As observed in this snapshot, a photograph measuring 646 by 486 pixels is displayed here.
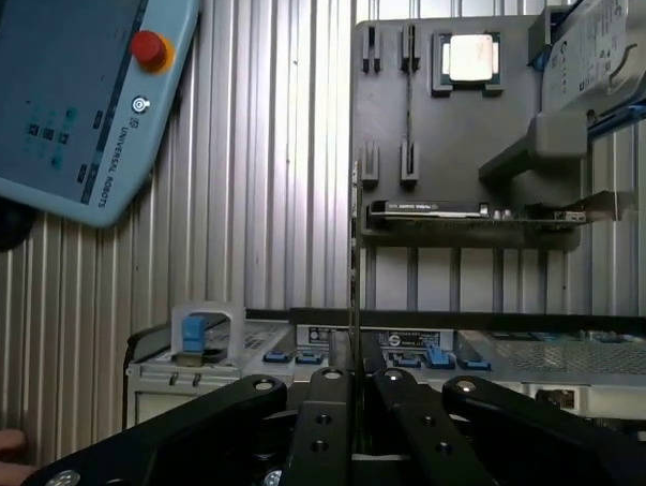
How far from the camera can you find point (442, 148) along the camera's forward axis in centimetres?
39.4

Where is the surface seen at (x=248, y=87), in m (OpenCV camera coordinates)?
(-0.076, -0.157, 0.424)

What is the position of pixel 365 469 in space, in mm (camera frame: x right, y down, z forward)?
(8, 44, 82)

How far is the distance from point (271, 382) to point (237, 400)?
0.043 ft

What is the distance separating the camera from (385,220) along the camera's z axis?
350mm

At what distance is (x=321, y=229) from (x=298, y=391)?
300 mm

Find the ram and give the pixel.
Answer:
[356,249]

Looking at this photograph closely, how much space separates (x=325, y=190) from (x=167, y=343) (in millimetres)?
205

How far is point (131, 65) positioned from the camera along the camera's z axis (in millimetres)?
397

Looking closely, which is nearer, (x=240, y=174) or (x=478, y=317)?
(x=478, y=317)

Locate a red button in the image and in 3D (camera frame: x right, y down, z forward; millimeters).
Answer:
(150, 48), at (-156, -175, 376)

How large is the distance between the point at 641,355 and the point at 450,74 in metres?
0.269

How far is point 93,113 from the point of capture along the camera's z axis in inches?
15.97

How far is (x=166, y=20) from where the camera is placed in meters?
0.392

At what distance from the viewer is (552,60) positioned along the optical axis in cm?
36.1

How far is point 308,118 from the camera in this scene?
41.6cm

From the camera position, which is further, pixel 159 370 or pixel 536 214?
pixel 536 214

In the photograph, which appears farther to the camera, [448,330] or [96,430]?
[96,430]

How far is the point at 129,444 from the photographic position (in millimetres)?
82
